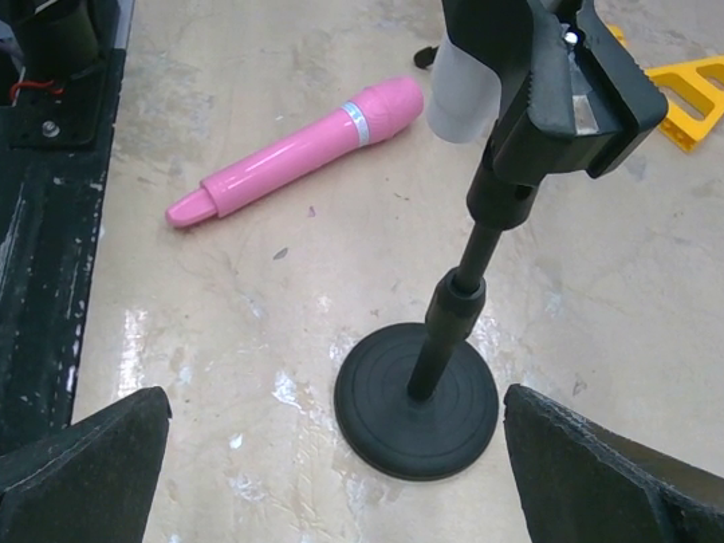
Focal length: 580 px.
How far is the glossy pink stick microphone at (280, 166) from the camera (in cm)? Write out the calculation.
Physical size: about 23.1 cm
Opposite edges: (175, 226), (418, 90)
Size in the image = sqrt((418 - 175)^2 + (226 - 90)^2) = 278 px
Distance from the camera = focal length * physical size / size in the image = 580 * 23.1 / 278 = 48.2 cm
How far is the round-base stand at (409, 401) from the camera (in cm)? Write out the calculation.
Physical size: about 10.8 cm
Opposite edges: (339, 371), (491, 436)
Size in the image = sqrt((491 - 339)^2 + (436 - 371)^2) = 165 px
Distance from the camera = focal length * physical size / size in the image = 580 * 10.8 / 165 = 38.0 cm
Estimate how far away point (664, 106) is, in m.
0.150
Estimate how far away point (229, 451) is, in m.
0.376
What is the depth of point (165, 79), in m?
0.536
